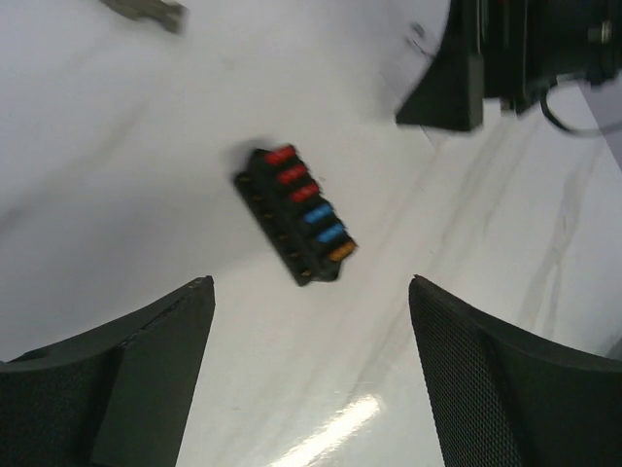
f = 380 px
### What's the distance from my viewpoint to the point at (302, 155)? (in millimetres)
approximately 301 mm

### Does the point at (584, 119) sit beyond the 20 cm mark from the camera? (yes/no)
yes

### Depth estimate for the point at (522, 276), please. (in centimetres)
approximately 37.6 cm

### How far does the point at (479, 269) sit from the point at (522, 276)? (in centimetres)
approximately 5.8 cm

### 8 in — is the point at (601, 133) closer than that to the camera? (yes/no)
no

